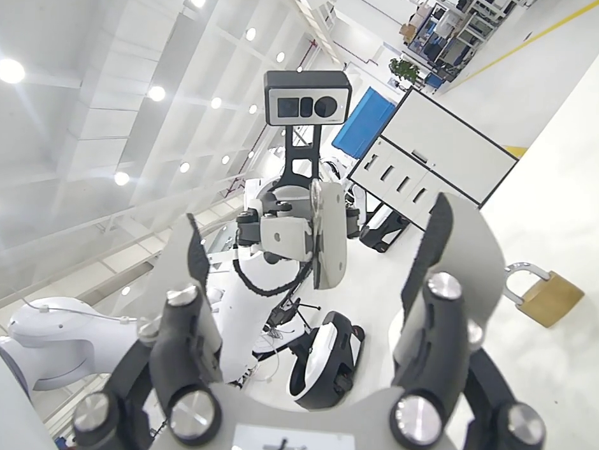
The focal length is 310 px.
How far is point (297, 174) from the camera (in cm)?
29.3
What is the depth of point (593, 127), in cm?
34.2
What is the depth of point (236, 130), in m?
6.166
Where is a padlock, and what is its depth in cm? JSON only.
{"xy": [548, 300], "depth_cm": 24.7}
